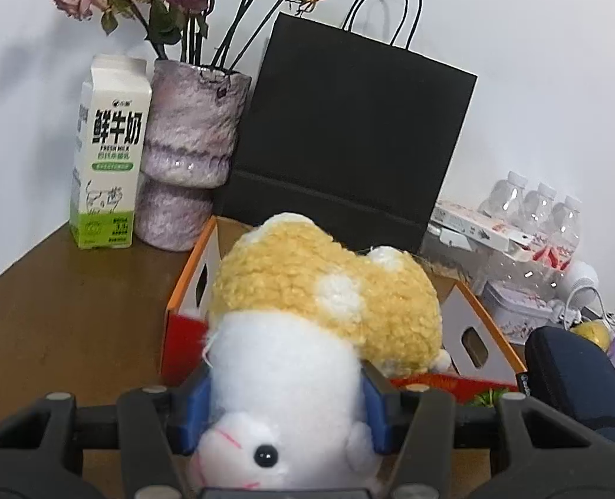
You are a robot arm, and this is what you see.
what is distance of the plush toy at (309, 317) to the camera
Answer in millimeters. It's 136 millimeters away.
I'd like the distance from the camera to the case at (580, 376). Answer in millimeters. Roughly 176 millimeters.
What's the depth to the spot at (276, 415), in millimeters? Roughly 109 millimeters from the viewpoint.
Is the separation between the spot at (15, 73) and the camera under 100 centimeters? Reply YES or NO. YES.
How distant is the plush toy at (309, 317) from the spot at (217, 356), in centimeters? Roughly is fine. About 3 centimeters.
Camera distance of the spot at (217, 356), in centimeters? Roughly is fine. About 13 centimeters from the camera.
